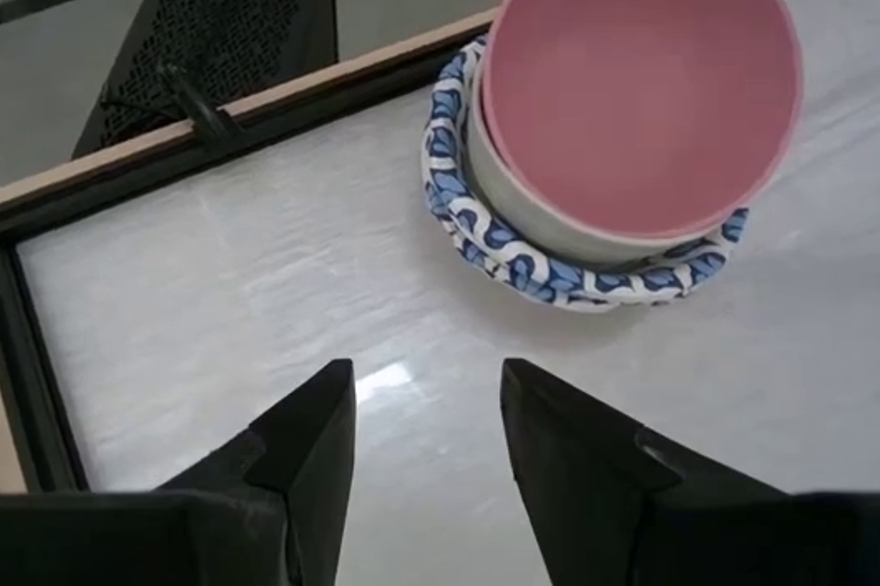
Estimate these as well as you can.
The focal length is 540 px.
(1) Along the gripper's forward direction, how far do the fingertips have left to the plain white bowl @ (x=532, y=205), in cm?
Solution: approximately 15.4 centimetres
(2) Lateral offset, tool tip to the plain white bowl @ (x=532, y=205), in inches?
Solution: right: 2.4 inches
